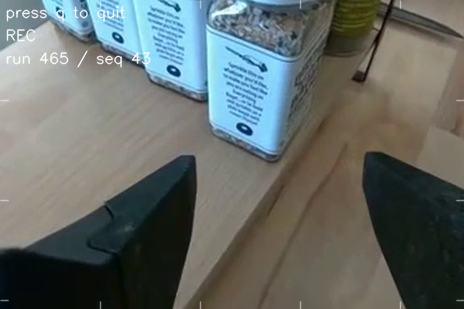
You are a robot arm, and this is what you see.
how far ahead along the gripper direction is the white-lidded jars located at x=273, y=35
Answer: about 0.057 meters
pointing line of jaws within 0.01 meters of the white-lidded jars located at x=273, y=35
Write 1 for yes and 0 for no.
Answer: 0
